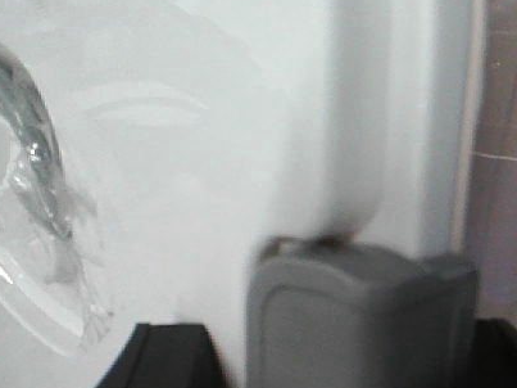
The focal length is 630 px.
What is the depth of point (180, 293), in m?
0.117
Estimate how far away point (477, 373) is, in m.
0.092
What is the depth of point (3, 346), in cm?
20.0
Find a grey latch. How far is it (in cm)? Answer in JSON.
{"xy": [359, 330], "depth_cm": 7.6}
